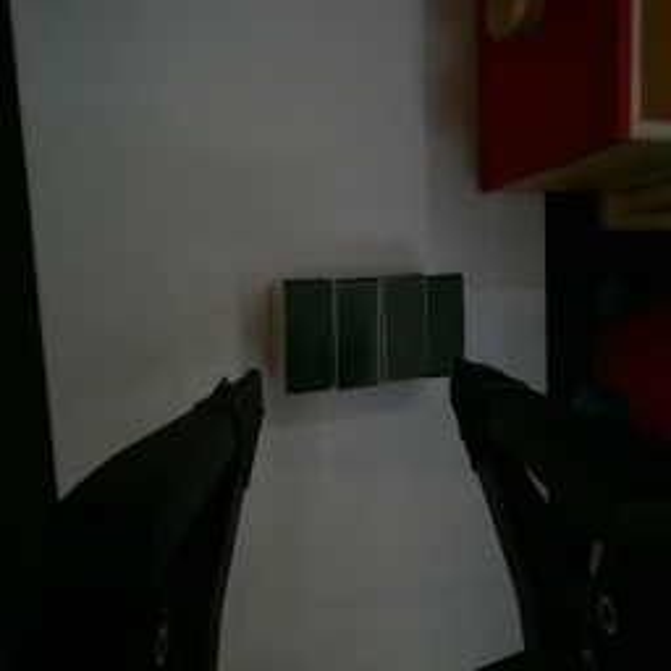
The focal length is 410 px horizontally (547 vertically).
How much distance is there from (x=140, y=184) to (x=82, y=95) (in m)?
0.038

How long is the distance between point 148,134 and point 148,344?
0.251 feet

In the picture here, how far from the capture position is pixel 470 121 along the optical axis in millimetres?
242

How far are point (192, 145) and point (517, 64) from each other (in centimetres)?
16.9

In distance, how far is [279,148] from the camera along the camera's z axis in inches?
8.44

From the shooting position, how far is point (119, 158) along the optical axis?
19.5cm

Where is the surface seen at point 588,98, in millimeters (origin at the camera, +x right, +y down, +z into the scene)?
(106, -76, 172)

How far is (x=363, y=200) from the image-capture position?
22.7cm

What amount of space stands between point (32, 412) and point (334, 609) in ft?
0.567

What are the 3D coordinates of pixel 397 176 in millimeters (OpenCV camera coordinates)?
(33, -68, 232)

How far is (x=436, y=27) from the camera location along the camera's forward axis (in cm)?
23.5

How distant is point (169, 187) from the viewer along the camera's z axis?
7.93 inches

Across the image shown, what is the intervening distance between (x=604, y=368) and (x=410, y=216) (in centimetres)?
15.4

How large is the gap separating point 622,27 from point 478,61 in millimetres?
94

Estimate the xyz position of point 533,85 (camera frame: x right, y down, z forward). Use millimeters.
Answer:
(96, -93, 200)

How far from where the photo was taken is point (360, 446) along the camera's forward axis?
23.3cm

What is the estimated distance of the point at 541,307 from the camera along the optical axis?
26.1 cm

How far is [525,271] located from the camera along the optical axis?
256mm
